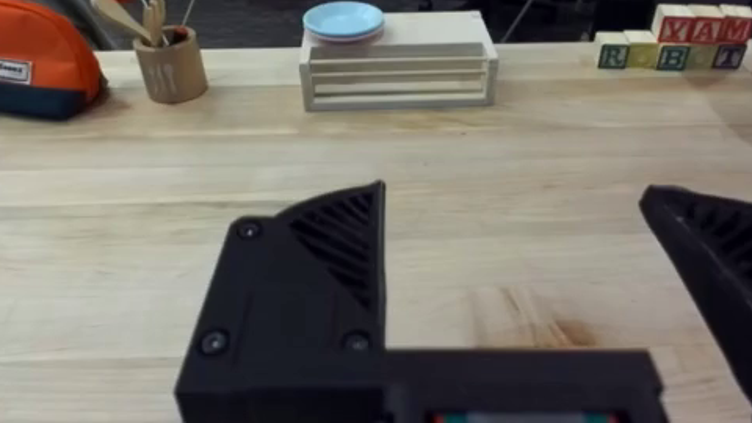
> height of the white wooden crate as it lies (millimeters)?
54 millimeters
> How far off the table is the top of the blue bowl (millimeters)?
71 millimeters
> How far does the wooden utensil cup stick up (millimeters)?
57 millimeters
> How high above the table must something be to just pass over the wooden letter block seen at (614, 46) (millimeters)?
31 millimeters
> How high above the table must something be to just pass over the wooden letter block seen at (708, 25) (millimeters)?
59 millimeters
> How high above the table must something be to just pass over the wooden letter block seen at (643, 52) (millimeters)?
32 millimeters
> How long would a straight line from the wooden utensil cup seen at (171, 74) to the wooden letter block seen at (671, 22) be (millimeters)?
505 millimeters
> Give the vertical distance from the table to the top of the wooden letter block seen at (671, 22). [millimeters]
62 millimeters
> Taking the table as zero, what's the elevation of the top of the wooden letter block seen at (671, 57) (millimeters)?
21 millimeters
